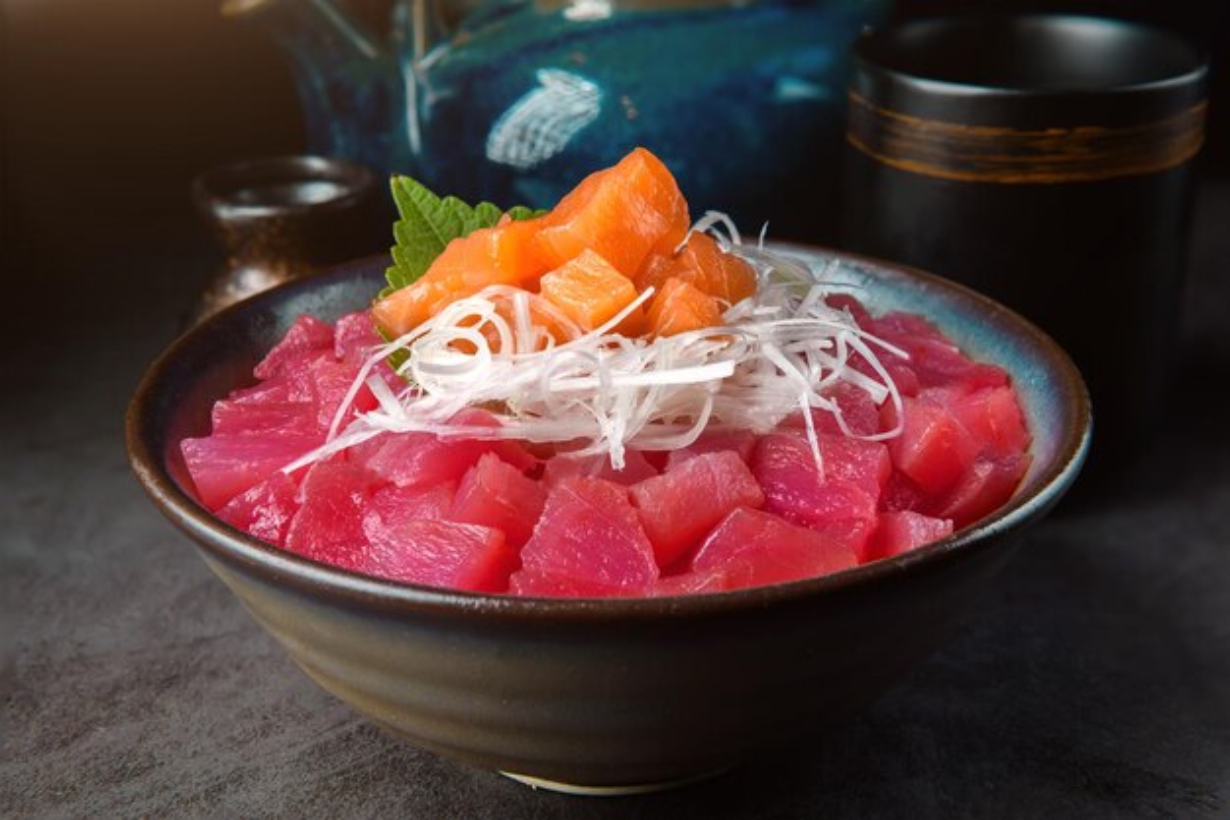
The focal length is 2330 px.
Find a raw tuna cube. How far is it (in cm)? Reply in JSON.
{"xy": [429, 457], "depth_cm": 37.7}
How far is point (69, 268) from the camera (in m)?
0.66
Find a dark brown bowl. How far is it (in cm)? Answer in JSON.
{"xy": [608, 649], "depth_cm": 34.5}
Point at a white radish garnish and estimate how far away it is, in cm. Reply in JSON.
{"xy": [623, 368], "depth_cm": 38.7}
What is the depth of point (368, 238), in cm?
56.7
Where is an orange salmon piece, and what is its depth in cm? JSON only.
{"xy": [464, 274], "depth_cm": 39.7}
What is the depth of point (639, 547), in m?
0.36
